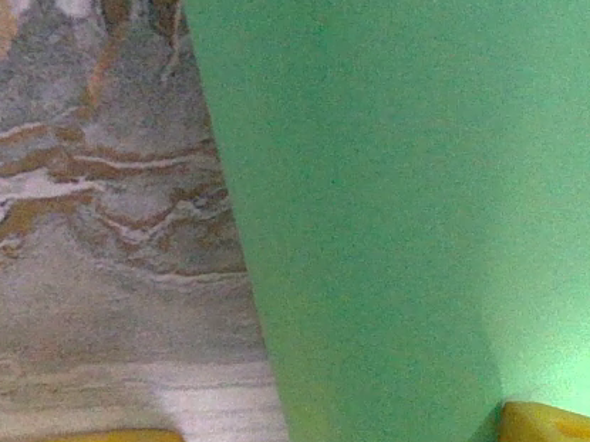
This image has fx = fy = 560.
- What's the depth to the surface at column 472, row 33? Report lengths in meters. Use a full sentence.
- The surface at column 472, row 33 is at a depth of 0.066 m.
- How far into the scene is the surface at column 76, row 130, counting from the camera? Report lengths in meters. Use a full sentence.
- The camera is separated from the surface at column 76, row 130 by 0.063 m.
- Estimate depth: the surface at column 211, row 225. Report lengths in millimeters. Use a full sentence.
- In this image, the depth of the surface at column 211, row 225 is roughly 72 mm.
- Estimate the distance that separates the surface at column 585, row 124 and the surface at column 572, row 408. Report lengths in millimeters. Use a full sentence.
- Measured in 3D, the distance from the surface at column 585, row 124 to the surface at column 572, row 408 is 60 mm.
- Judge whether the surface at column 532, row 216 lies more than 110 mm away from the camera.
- No
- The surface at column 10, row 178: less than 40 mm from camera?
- No
